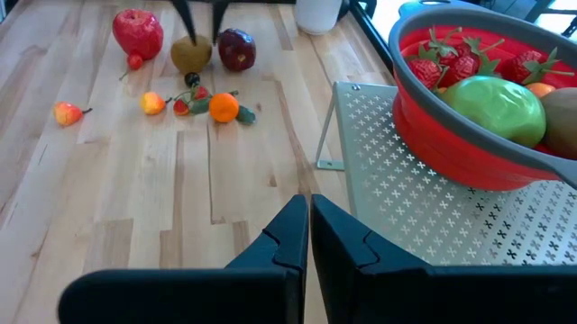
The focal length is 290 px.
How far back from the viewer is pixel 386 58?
59.6 cm

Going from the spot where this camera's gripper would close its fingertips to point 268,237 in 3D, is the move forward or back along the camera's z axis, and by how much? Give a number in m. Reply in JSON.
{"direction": "back", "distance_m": 0.037}

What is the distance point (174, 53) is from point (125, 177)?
0.228 meters

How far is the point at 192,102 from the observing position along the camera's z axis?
18.22 inches

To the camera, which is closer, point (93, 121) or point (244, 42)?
point (93, 121)

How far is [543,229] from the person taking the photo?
225mm

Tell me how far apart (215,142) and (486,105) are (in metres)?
0.325

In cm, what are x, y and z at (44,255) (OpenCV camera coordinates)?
(-25.3, 9.8, 30.4)

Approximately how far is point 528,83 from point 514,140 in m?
0.103

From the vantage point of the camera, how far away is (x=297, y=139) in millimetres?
445

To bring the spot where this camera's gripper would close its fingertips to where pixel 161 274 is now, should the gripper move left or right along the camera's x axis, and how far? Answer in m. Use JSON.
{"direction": "left", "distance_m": 0.026}

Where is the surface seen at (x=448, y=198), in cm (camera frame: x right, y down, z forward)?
(13.3, 3.0, 23.8)

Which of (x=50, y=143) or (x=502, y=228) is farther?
(x=50, y=143)

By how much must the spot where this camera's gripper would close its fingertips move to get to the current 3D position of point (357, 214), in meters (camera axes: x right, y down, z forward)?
(0.044, 0.022, 0.113)

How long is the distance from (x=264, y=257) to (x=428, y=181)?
22.4cm

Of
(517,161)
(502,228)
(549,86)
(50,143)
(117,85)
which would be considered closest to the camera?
(517,161)

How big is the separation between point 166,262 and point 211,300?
317 millimetres

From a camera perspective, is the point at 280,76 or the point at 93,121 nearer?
the point at 93,121

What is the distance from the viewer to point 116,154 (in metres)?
0.391

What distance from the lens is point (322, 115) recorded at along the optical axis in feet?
1.585

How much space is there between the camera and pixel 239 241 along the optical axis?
0.338 meters

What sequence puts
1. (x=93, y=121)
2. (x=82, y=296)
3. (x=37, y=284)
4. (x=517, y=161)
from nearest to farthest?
1. (x=82, y=296)
2. (x=517, y=161)
3. (x=37, y=284)
4. (x=93, y=121)

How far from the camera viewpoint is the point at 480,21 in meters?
0.286

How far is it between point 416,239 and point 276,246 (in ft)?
0.588

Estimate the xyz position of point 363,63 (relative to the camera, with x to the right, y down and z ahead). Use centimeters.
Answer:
(15.7, -19.9, 59.0)

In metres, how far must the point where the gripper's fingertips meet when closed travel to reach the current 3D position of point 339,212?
0.022

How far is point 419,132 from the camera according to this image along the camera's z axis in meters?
0.235
